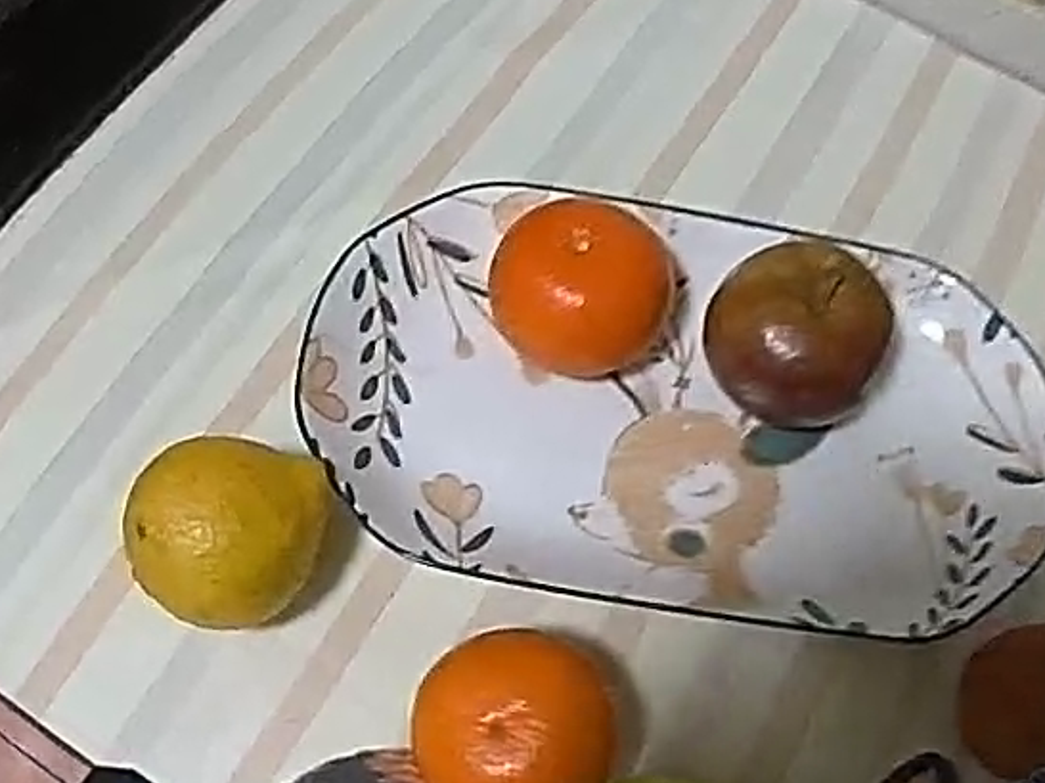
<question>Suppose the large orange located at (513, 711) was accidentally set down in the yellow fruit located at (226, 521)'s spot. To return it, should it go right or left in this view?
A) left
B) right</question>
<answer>B</answer>
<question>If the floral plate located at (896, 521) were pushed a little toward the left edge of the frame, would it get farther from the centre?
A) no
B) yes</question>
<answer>A</answer>
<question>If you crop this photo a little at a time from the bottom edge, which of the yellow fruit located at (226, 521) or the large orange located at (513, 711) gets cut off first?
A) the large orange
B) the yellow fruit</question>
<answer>A</answer>
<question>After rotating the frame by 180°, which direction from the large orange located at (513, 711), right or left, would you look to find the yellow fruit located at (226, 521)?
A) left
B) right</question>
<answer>B</answer>
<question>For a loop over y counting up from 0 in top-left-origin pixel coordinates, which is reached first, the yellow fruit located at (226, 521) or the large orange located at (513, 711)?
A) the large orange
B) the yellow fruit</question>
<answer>B</answer>
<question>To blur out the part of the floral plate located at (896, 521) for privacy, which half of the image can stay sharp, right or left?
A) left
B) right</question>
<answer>A</answer>
